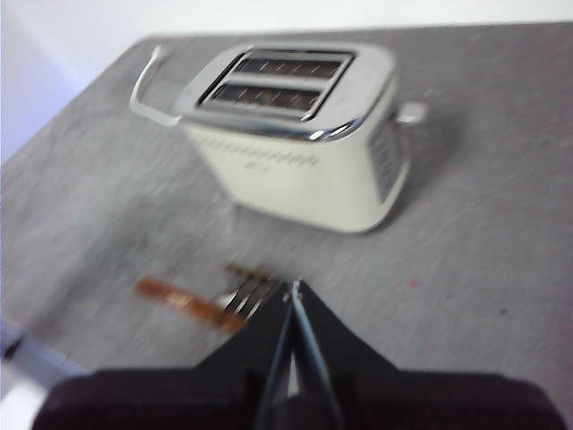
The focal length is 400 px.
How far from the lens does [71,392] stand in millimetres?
54

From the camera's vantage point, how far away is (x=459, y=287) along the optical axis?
42.9 centimetres

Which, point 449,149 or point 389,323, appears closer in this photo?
point 389,323

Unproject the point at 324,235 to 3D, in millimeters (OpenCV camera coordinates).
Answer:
(40, 28, 521)

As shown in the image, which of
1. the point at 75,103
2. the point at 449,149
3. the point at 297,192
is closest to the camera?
the point at 297,192

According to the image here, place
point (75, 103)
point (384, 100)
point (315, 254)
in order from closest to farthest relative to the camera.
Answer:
point (384, 100) < point (315, 254) < point (75, 103)

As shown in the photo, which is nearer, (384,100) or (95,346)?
(384,100)

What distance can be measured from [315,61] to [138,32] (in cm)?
85.8

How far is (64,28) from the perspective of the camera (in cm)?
123.7

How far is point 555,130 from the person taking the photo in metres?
0.516

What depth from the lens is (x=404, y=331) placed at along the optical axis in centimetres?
41.8

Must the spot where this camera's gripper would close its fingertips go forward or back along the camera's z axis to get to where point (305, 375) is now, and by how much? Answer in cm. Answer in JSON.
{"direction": "back", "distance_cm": 2.1}

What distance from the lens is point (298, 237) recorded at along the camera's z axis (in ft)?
1.740

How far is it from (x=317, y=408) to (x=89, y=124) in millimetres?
935

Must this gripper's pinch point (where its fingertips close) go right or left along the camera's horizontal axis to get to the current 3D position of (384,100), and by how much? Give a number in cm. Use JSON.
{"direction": "right", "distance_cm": 8.9}

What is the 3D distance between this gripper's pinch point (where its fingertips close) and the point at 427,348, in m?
0.324

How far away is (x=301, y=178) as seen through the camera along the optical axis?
437 mm

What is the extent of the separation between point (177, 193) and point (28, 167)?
16.18 inches

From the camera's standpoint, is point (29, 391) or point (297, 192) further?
point (29, 391)

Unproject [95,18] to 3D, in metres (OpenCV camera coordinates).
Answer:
(-0.558, -0.550, 1.140)

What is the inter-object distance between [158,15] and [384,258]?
2.957ft

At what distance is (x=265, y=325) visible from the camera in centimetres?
9.7

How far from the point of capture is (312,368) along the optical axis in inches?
3.63

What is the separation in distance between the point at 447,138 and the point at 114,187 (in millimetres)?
552

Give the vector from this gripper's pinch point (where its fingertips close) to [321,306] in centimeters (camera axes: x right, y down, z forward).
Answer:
(0.7, -0.5, -1.5)

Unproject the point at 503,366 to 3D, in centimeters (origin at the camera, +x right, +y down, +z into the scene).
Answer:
(19.3, 14.1, 37.3)

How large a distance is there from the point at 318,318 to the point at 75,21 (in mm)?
1395
